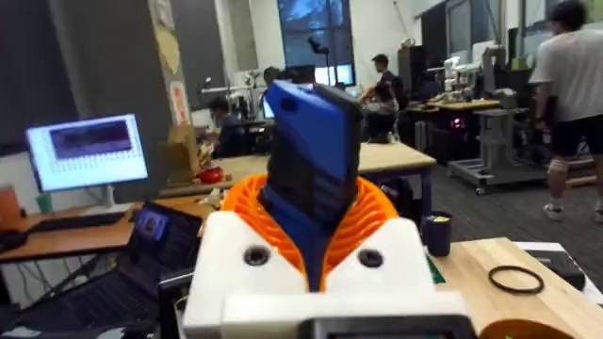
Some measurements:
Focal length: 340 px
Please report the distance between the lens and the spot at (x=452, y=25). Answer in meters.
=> About 6.211 meters
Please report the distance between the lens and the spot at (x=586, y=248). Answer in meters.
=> About 2.492 meters
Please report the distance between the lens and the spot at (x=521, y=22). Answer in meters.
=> About 5.215 meters
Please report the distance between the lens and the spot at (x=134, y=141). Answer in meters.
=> About 1.695 meters
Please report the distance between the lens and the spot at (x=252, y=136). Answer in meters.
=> About 2.804 meters
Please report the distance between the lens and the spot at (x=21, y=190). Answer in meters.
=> About 1.928 meters
